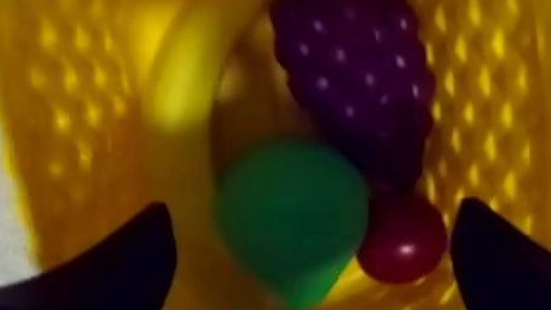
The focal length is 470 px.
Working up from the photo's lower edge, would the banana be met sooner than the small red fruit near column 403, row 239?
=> no
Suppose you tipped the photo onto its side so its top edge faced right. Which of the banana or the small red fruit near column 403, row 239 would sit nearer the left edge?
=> the small red fruit
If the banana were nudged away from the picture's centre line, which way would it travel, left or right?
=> left
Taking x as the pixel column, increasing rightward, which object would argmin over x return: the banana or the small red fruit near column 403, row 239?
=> the banana
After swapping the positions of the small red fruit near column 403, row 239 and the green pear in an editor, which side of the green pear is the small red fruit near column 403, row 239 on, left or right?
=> left
